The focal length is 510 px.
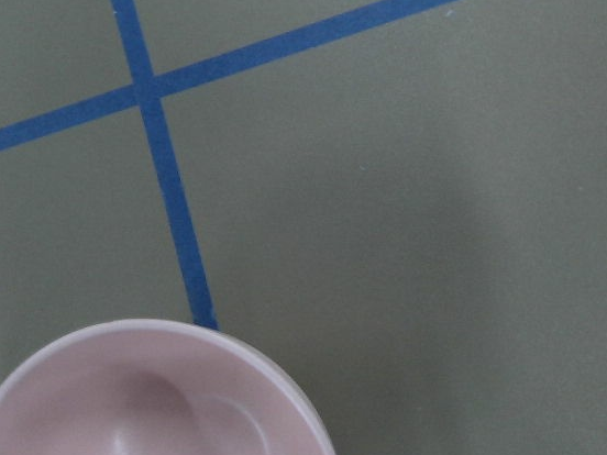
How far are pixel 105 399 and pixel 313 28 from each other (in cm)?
17.1

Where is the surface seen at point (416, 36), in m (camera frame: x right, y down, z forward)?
(0.047, -0.080, 0.214)

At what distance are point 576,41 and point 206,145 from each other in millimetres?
158

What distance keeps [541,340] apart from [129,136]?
0.194 metres

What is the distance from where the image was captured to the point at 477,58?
213 mm

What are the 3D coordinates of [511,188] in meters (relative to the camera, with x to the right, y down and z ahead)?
(0.085, -0.016, 0.209)

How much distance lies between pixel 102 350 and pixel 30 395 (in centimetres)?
2.7

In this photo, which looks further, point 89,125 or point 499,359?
point 89,125

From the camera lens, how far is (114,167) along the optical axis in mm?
225

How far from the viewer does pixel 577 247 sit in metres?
0.205

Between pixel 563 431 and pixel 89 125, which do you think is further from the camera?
pixel 89 125

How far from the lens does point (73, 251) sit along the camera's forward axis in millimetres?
225

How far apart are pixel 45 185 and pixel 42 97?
1.62 inches

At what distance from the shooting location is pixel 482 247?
208mm

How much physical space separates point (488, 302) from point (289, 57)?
13.2 centimetres

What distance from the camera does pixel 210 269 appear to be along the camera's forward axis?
0.218 metres

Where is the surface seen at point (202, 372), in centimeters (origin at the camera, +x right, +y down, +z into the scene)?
(-3.7, 5.4, 18.6)

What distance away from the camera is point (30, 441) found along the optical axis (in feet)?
0.562

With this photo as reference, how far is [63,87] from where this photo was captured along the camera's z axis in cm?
23.2

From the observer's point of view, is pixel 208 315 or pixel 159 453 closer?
pixel 159 453

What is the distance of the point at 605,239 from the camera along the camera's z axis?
0.672 ft
